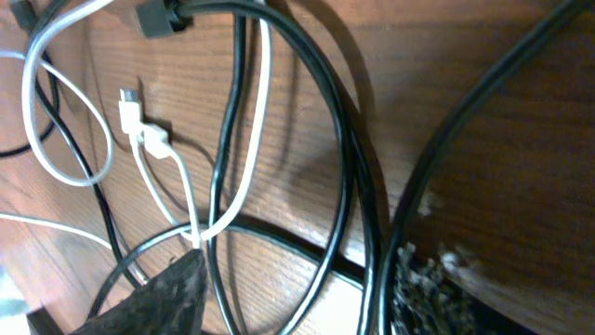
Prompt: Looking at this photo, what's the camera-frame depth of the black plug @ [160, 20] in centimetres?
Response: 12.1 centimetres.

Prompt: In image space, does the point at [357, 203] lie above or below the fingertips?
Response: In the image, the point at [357, 203] is above the fingertips.

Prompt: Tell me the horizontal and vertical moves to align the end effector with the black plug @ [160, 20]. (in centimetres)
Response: Translate 5.4 centimetres left and 7.5 centimetres up.

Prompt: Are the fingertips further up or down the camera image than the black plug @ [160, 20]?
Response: The fingertips are further down in the camera image.

